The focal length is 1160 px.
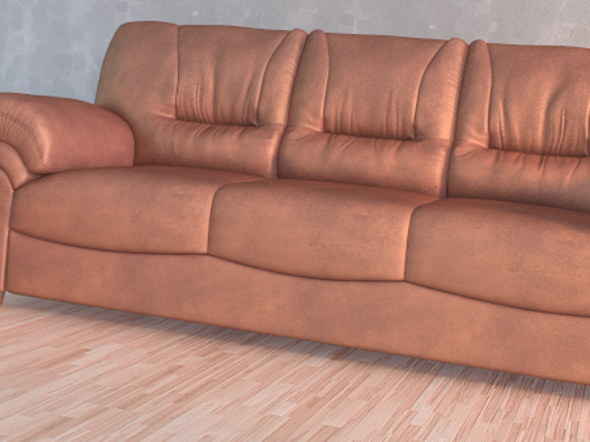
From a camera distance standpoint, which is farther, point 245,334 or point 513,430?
point 245,334

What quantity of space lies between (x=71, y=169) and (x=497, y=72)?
4.61ft

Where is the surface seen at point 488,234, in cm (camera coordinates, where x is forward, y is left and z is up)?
(308, -50, -3)

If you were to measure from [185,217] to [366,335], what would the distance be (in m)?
0.60

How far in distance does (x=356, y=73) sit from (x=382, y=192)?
59cm

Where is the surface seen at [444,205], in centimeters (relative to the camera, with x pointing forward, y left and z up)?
(322, -40, 4)

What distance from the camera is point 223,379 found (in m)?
2.90

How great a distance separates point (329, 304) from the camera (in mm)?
3212

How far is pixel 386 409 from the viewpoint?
2.78 m

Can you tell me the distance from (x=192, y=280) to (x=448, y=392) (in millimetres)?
779

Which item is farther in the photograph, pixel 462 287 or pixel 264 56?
pixel 264 56

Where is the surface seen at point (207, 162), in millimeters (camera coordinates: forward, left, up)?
(3898, 295, 196)

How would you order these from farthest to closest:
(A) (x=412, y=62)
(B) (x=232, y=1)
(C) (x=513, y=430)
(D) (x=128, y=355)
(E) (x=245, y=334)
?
(B) (x=232, y=1), (A) (x=412, y=62), (E) (x=245, y=334), (D) (x=128, y=355), (C) (x=513, y=430)

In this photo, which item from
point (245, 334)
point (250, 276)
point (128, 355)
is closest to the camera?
point (128, 355)

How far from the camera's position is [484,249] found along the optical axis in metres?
3.07

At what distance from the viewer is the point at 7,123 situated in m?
3.43

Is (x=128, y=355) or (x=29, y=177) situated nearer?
(x=128, y=355)

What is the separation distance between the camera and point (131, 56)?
411 cm

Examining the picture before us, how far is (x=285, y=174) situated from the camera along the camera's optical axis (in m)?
3.85

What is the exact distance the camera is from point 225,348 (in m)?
3.27

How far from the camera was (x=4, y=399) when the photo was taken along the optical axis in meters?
2.51

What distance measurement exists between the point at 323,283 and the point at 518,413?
2.08 ft

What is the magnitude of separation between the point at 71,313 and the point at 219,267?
0.55m
